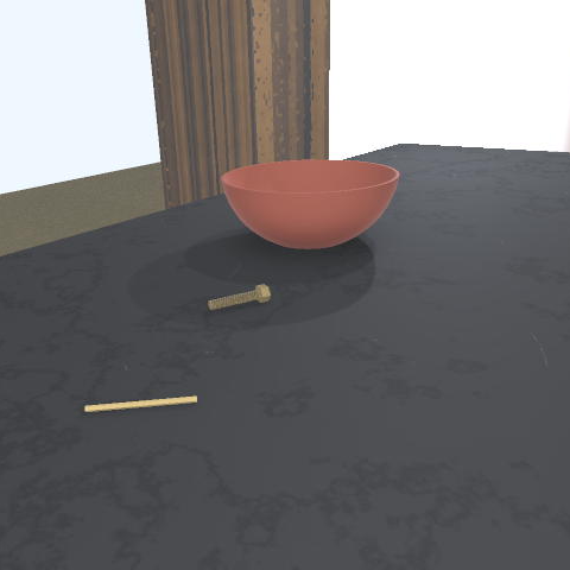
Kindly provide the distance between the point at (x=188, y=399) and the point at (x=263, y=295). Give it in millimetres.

146mm

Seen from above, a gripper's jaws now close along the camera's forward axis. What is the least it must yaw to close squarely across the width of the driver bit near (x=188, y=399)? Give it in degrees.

9°

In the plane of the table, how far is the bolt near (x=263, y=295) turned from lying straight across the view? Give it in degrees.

30°

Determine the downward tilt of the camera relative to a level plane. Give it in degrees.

22°

